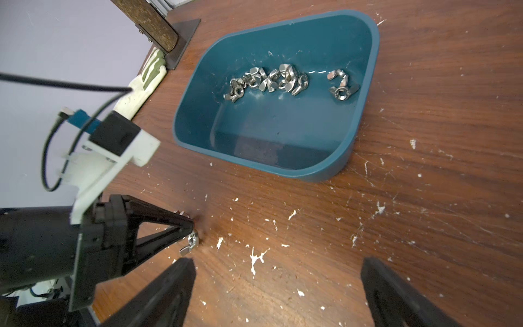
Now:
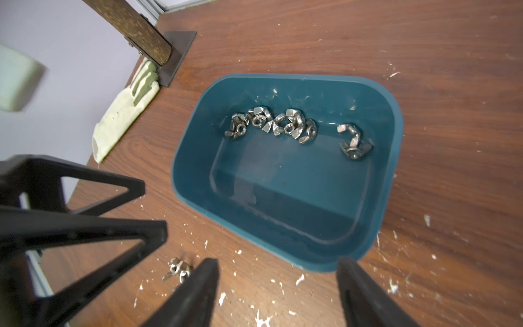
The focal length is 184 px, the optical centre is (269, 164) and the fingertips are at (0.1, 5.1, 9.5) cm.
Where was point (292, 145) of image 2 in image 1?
[286, 97]
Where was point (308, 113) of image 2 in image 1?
[300, 67]
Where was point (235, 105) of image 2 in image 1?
[232, 70]
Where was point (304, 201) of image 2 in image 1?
[297, 144]
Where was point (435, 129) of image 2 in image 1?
[420, 62]
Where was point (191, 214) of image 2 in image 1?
[192, 173]
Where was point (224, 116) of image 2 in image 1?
[222, 83]
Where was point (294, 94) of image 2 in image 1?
[288, 52]
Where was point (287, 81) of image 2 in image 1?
[276, 30]
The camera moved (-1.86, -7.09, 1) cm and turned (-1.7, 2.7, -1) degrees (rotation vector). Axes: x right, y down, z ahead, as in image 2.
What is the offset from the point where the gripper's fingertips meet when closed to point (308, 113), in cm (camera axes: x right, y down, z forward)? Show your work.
In image 1: (300, 67)
Lens distortion: small
Without the rotation = (300, 67) rotated by (1.7, -2.7, 1) degrees = (293, 61)
Parallax in y = 61 - 113 = -52 px
Pixels from centre = 61 - 164 = -103 px
Depth = (focal length · move down - pixels from centre · move ahead) / parallax = (184 · (-7.09) - (-103) · 1) / (-52) = (-1304.56 - (-103)) / (-52) = -1201.56 / (-52) = 23.1 cm
Right of the camera ≈ 4.9 cm
Down from the camera ≈ -6.0 cm
From the fingertips = (right, down, depth) - fingertips = (4.9, -6.0, 23.1) - (0.1, 5.1, 9.5) = (4.8, -11.1, 13.6) cm
Would closing now pinch that exact spot? no
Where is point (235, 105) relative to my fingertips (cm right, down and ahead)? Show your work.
In image 1: (232, 70)
Lens distortion: small
Without the rotation = (232, 70) rotated by (1.7, -2.7, 1) degrees = (224, 61)
Parallax in y = 61 - 105 = -44 px
Pixels from centre = 61 - 164 = -103 px
Depth = (focal length · move down - pixels from centre · move ahead) / parallax = (184 · (-7.09) - (-103) · 1) / (-44) = (-1304.56 - (-103)) / (-44) = -1201.56 / (-44) = 27.3 cm
Right of the camera ≈ -5.1 cm
Down from the camera ≈ -8.3 cm
From the fingertips = (right, down, depth) - fingertips = (-5.1, -8.3, 27.3) - (0.1, 5.1, 9.5) = (-5.2, -13.4, 17.8) cm
Would closing now pinch that exact spot? no
